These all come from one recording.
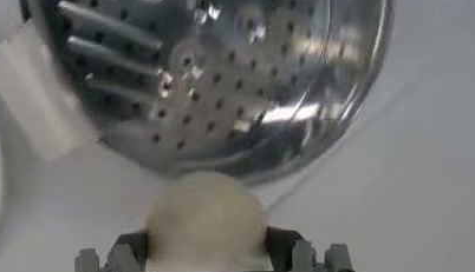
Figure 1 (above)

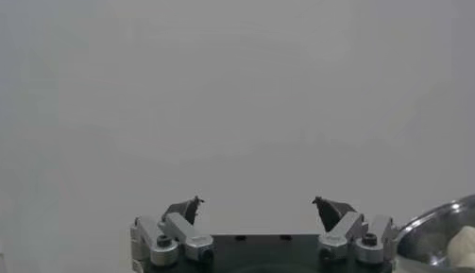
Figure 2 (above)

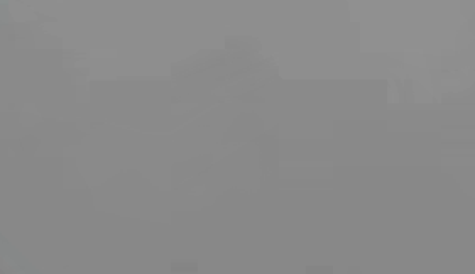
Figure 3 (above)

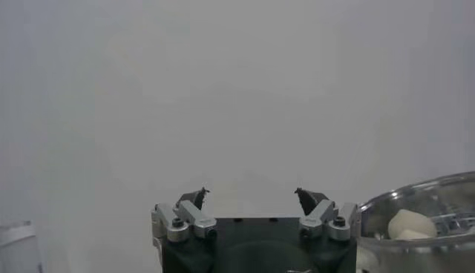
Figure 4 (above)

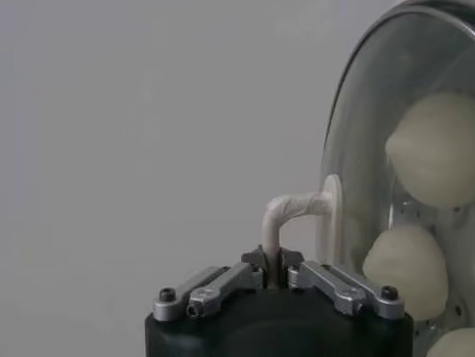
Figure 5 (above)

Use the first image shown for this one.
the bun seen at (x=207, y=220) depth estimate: 9.0 in
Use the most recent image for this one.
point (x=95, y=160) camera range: 18.5 in
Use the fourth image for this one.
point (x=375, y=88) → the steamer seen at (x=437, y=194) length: 12.8 in
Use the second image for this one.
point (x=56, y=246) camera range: 26.5 in
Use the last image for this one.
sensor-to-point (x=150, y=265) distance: 18.3 in
